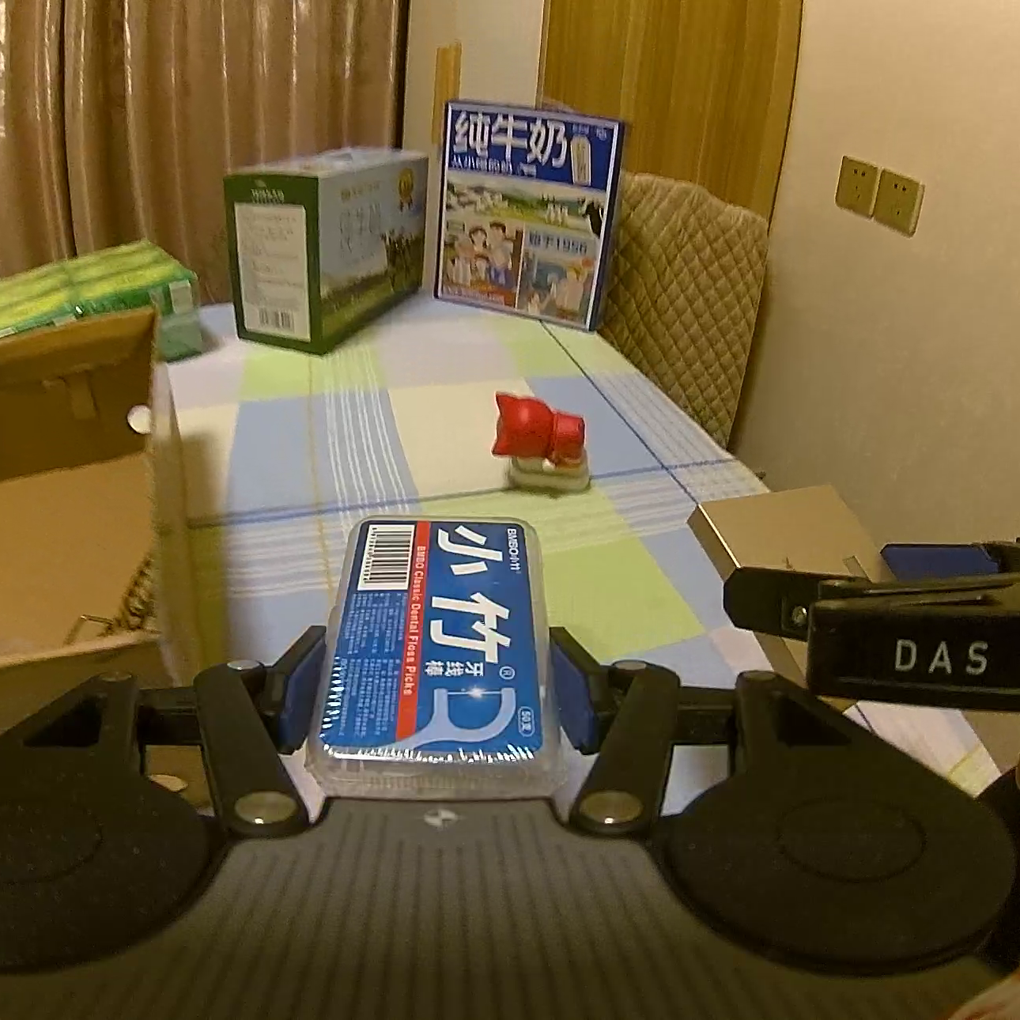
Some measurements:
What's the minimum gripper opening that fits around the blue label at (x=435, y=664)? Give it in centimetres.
My estimate is 4.6 cm.
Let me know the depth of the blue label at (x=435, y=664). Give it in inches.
Looks like 5.0 in.
